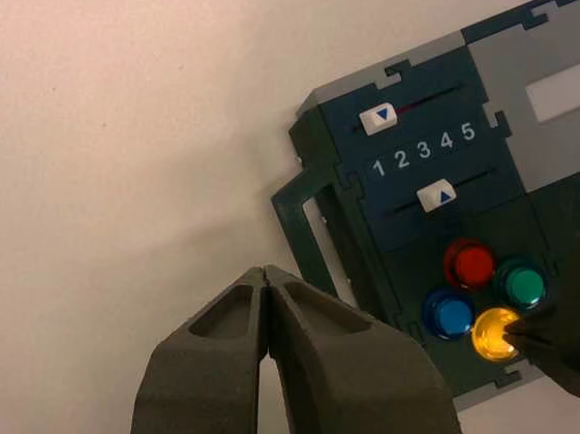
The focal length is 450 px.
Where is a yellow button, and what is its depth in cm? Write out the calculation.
Location: (492, 333)
Opposite edges: (495, 307), (495, 362)
Size in pixels = 362 - 307 = 55 px
Physical size: about 3.4 cm
Depth = focal length * physical size / size in pixels = 450 * 3.4 / 55 = 27.8 cm
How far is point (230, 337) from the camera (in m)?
0.09
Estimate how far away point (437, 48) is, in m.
0.28
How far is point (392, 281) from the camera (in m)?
0.28
